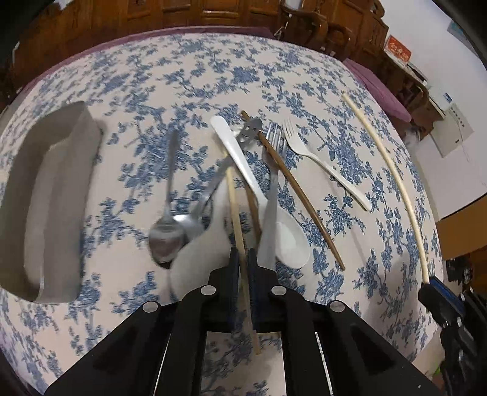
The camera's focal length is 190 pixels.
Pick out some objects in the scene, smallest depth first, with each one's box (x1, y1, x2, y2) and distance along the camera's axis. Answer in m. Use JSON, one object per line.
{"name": "white plastic spoon", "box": [170, 179, 231, 299], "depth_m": 0.140}
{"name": "metal spoon", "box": [149, 130, 185, 267], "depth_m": 0.147}
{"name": "metal fork", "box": [257, 124, 288, 271], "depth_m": 0.148}
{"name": "metal spoon", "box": [173, 118, 262, 241], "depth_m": 0.155}
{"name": "white plastic spoon", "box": [210, 116, 311, 268], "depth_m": 0.158}
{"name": "brown wooden chopstick", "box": [241, 111, 261, 246], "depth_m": 0.170}
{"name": "brown wooden chopstick", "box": [258, 132, 345, 270], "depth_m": 0.190}
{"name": "white plastic fork", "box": [284, 119, 372, 211], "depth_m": 0.212}

